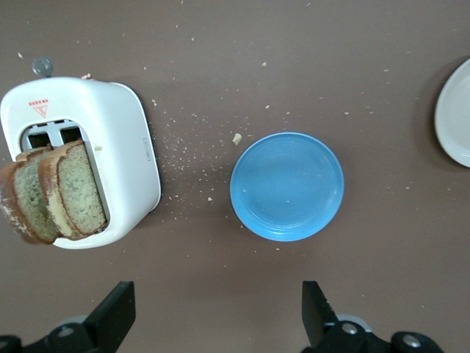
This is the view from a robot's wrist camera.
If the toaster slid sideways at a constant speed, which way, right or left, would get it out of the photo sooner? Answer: left
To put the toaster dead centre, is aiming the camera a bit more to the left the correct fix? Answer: yes
